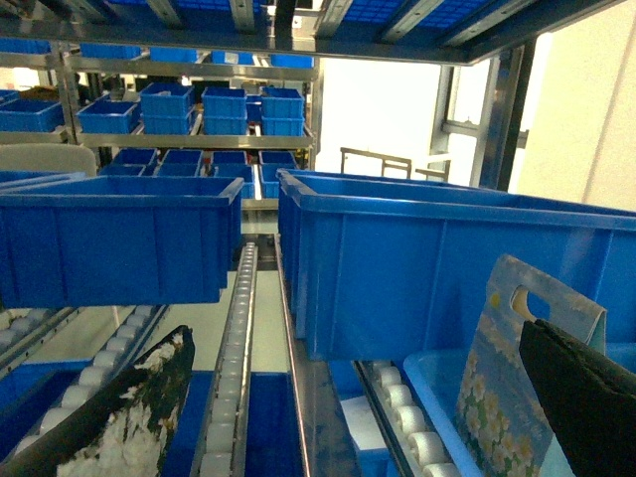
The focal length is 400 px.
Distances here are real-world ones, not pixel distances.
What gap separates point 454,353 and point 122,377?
0.41 meters

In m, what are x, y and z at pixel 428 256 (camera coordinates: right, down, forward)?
(0.099, 0.009, 0.401)

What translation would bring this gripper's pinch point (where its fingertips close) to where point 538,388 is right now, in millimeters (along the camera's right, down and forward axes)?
(42, 12, -2)

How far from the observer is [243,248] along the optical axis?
0.99 meters

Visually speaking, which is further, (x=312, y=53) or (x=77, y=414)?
(x=312, y=53)

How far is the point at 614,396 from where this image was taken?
0.241 feet

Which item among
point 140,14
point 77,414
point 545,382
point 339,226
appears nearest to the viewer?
point 77,414

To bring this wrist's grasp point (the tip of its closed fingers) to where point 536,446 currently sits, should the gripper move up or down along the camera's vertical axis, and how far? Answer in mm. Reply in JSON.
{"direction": "down", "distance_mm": 98}

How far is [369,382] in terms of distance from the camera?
1.462 ft

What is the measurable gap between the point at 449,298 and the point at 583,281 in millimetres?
165

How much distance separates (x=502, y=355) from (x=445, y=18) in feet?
2.52

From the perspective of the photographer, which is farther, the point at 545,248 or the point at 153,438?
the point at 545,248

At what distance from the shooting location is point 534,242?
0.42m

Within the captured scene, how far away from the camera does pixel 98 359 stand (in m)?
0.46

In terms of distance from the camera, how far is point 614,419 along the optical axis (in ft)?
0.24

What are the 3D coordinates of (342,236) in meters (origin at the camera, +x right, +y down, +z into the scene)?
(0.011, -0.011, 0.377)

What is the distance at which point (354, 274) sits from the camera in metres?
0.39

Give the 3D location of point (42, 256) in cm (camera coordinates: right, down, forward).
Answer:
(-41.2, 1.3, 56.6)

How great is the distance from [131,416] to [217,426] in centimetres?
31.7

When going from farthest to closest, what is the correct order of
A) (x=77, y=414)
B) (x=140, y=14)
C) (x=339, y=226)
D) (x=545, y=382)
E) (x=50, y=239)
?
1. (x=140, y=14)
2. (x=50, y=239)
3. (x=339, y=226)
4. (x=545, y=382)
5. (x=77, y=414)

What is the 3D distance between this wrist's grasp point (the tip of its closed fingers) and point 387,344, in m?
0.34

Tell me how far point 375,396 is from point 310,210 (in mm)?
212

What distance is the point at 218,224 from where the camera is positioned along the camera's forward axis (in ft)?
1.98

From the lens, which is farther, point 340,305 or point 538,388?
point 340,305

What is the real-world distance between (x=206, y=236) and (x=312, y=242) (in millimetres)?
277

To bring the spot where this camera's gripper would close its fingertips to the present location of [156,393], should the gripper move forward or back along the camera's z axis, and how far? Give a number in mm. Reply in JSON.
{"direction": "back", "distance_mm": 20}

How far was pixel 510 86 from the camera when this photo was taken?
845 mm
